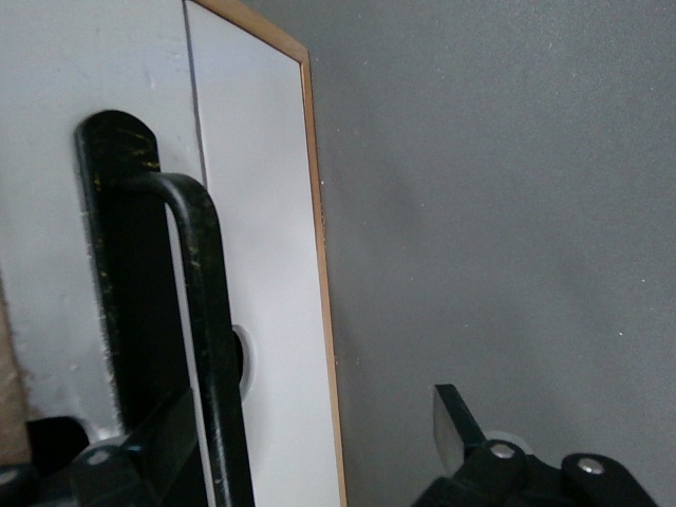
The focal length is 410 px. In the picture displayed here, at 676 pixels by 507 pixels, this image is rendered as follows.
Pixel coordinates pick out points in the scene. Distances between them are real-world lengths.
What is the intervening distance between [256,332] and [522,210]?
0.164 meters

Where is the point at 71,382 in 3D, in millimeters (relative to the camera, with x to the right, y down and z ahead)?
(-79, 37, 119)

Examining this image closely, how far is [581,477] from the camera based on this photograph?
0.304 feet

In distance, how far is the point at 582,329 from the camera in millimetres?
235

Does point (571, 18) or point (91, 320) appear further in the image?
point (571, 18)

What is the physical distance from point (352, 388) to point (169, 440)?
0.601 ft

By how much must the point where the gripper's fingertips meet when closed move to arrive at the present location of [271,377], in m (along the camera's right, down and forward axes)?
(-0.026, 0.001, 0.052)

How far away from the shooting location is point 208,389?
0.419 ft

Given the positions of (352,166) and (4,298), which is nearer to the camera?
(4,298)

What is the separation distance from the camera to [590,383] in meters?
0.238

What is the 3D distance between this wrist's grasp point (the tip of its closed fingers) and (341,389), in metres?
0.141

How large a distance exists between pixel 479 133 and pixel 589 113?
5.7 cm

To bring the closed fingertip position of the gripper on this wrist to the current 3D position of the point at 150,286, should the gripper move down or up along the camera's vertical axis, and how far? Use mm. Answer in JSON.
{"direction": "up", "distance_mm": 52}

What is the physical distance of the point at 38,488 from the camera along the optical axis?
100 mm

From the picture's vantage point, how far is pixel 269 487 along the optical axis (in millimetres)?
213

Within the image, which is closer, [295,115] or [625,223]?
[625,223]

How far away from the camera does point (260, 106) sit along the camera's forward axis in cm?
21.5

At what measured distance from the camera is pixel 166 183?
125 mm

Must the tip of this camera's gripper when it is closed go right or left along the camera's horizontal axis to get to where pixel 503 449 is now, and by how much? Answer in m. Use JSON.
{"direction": "right", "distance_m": 0.052}

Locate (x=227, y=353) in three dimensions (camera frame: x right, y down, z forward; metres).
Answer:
(-0.037, 0.031, 0.133)

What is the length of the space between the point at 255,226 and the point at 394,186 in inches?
3.98

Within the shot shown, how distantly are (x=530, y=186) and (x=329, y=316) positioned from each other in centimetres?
15.5

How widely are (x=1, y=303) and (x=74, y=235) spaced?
1.05 inches

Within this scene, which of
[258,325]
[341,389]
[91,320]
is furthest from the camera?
[341,389]

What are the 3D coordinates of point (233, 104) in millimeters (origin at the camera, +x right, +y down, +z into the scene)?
(-51, -73, 193)

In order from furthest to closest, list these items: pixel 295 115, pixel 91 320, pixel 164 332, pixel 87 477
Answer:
pixel 295 115 > pixel 164 332 > pixel 91 320 > pixel 87 477

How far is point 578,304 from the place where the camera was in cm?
23.4
